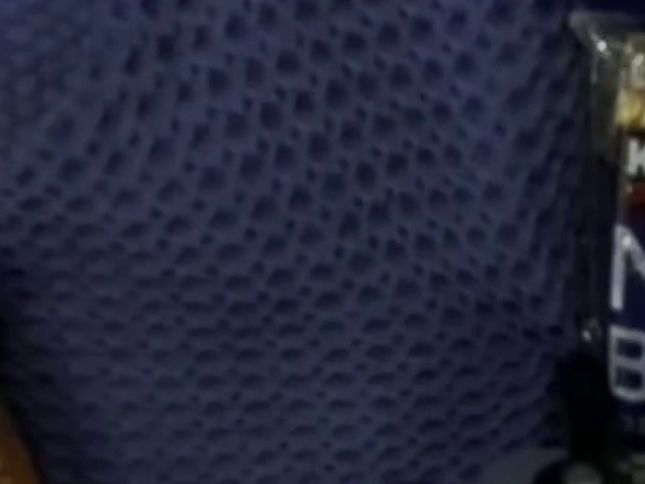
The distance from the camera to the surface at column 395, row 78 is 6 inches.
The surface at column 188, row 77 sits 6 inches from the camera.
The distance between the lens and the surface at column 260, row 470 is 7 inches.
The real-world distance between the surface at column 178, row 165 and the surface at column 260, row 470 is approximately 2 inches.
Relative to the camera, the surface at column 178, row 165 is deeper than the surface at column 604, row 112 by 1 inch.
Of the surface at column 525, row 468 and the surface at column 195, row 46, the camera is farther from the surface at column 195, row 46.
